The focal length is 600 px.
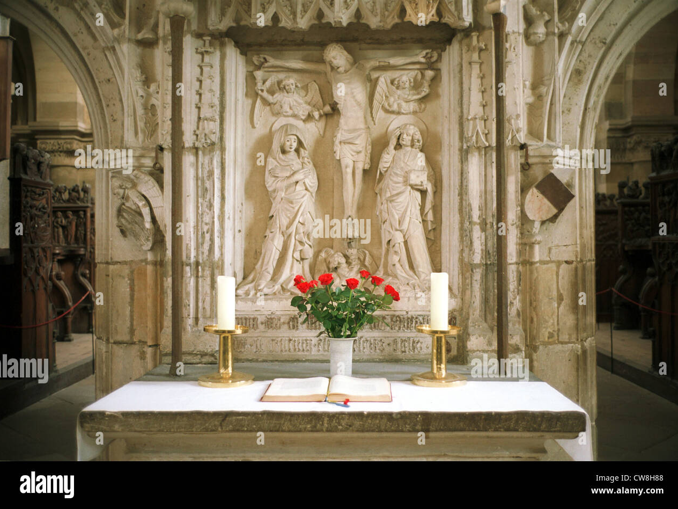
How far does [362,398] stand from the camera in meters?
3.06

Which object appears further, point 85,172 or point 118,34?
point 85,172

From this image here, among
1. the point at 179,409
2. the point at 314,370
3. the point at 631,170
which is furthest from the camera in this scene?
the point at 631,170

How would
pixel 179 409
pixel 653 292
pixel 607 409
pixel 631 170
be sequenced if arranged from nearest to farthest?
pixel 179 409 → pixel 607 409 → pixel 653 292 → pixel 631 170

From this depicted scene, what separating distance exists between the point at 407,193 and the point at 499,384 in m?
1.56

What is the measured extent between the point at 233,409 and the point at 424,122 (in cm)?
267

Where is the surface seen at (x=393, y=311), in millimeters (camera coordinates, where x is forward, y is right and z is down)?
(4346, 401, 413)

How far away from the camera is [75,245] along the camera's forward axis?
10.2m

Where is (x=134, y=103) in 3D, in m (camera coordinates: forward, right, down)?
(4.44, -1.52, -1.12)

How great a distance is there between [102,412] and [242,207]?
6.68 ft

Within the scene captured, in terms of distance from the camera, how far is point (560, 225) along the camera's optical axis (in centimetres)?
449

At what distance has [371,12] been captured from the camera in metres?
4.17

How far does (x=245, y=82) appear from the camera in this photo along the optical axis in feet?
15.1

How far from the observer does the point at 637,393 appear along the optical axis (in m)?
6.93

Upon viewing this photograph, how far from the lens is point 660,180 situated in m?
6.63

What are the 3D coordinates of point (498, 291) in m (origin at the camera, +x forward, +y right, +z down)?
(3.71, 0.99, 0.23)

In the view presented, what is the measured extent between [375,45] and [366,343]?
2277 mm

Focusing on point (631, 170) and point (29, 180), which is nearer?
point (29, 180)

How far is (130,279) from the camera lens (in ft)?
15.1

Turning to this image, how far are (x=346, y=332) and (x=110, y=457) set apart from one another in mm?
1707

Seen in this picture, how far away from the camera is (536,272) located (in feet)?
14.7

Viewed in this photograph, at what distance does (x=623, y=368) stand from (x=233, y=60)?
20.6 feet

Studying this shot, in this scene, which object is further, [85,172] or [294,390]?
[85,172]
